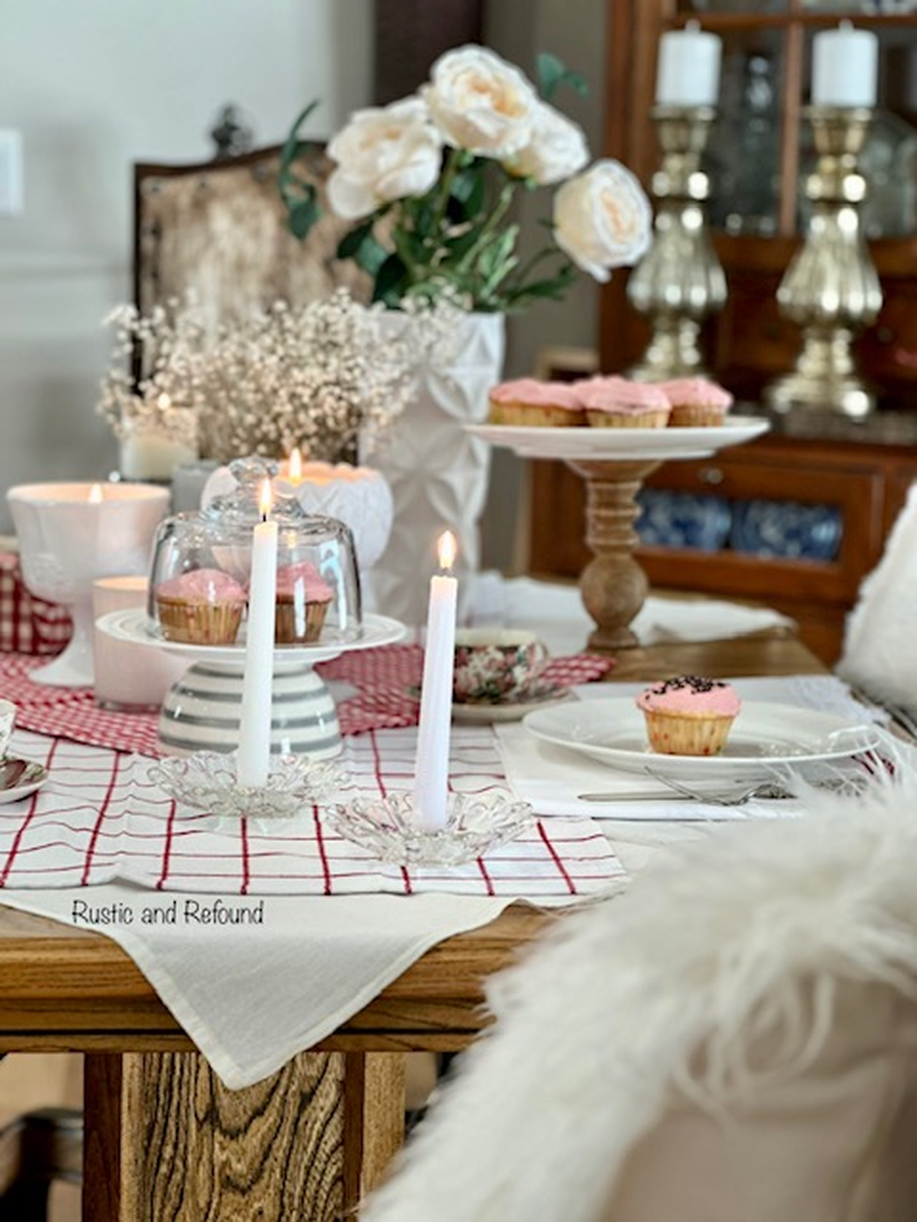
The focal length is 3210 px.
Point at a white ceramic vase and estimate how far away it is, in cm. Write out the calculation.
Position in the image: (438, 468)
Edge pixels: (404, 621), (469, 316)
Apparent size = sqrt((469 - 404)^2 + (621 - 316)^2) = 312 px
Real size: about 26.9 cm
Distance from the camera = focal length * real size / apparent size = 3210 * 26.9 / 312 = 276.8 cm
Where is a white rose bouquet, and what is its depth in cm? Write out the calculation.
Position in the image: (472, 188)
Edge pixels: (281, 172), (648, 203)
Apparent size = sqrt((648 - 281)^2 + (203 - 172)^2) = 368 px
Real size: about 32.0 cm
Distance from the camera = focal length * real size / apparent size = 3210 * 32.0 / 368 = 279.1 cm
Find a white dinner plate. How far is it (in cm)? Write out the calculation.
Position in the image: (738, 757)
Edge pixels: (524, 722), (875, 741)
Apparent size = sqrt((875 - 524)^2 + (741 - 722)^2) = 352 px
Real size: about 24.9 cm
Distance from the camera = focal length * real size / apparent size = 3210 * 24.9 / 352 = 227.1 cm
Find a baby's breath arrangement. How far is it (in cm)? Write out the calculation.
Position in the image: (272, 373)
Edge pixels: (104, 384), (447, 358)
Apparent size = sqrt((447 - 104)^2 + (384 - 358)^2) = 344 px
Real size: about 28.8 cm
Distance from the camera = focal length * real size / apparent size = 3210 * 28.8 / 344 = 268.7 cm
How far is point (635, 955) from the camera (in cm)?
157.0
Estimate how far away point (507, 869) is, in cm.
199.7
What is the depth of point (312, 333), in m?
2.65
